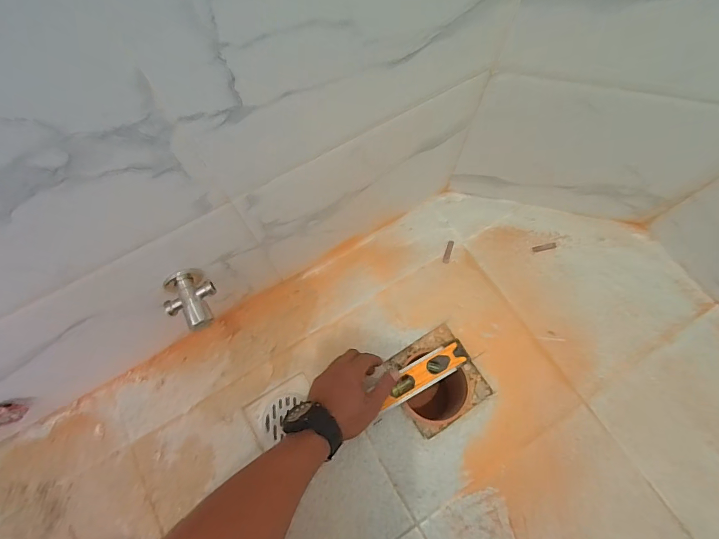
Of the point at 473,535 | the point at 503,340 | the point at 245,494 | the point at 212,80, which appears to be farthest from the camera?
the point at 503,340

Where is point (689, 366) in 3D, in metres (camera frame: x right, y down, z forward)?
(0.494, 0.146, 0.553)

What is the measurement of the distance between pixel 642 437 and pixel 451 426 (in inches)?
10.59

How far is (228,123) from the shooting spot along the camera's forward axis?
0.956 feet

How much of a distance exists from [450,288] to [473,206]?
0.525 ft

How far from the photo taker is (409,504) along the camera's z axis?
0.507 metres

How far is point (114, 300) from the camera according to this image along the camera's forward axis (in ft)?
1.327

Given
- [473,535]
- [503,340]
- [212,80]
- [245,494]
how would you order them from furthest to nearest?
[503,340] → [473,535] → [245,494] → [212,80]

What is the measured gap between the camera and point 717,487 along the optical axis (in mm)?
503

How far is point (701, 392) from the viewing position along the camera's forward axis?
1.780ft

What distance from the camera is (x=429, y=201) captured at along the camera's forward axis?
661 mm

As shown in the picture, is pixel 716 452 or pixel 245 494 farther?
pixel 716 452

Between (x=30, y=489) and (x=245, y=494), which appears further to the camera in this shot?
(x=30, y=489)

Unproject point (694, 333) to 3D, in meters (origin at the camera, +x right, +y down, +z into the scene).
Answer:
(0.515, 0.098, 0.568)

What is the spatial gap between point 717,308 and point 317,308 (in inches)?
24.73

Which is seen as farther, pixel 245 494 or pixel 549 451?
pixel 549 451

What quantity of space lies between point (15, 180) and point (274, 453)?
0.319m

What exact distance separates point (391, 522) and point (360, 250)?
398 mm

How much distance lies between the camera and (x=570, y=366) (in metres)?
0.563

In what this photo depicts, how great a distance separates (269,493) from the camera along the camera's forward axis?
1.080 feet

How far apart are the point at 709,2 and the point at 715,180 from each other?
0.264 meters

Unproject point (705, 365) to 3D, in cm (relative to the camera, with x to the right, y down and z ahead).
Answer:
(51.7, 14.4, 55.2)

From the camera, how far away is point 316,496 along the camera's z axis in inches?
19.99
